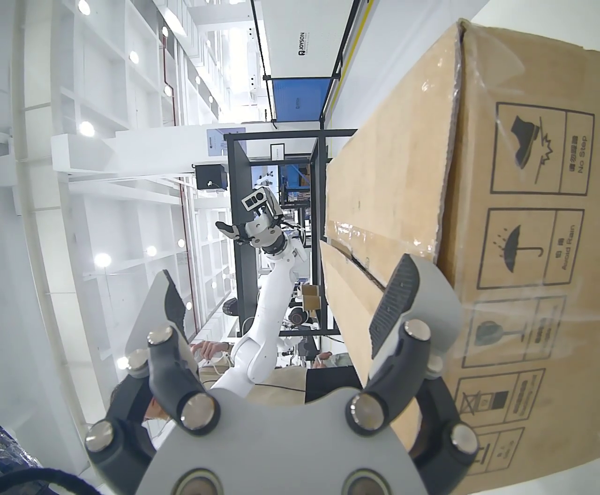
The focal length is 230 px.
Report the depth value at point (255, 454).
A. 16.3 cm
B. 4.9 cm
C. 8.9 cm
B
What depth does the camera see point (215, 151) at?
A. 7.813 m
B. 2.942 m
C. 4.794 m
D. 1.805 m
B
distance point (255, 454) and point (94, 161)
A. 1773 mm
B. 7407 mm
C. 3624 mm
C
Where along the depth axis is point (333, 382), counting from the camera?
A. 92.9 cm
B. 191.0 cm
A
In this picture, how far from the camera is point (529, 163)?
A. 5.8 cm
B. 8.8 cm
B
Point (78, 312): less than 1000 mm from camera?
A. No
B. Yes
A
